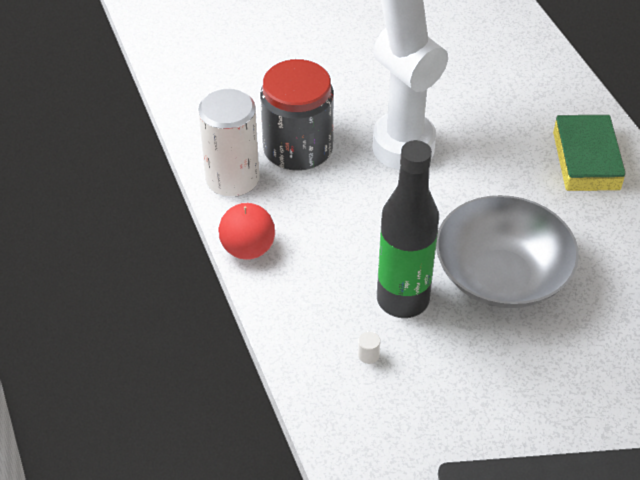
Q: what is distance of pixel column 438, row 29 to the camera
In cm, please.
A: About 164cm
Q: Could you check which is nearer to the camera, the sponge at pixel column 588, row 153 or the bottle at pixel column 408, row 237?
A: The bottle
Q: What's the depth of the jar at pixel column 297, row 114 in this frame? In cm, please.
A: About 139cm
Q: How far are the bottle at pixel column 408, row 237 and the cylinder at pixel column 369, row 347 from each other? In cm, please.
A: About 13cm
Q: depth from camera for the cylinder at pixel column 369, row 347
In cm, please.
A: About 125cm
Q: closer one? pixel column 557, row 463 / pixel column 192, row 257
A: Pixel column 557, row 463
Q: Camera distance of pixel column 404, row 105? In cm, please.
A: About 140cm
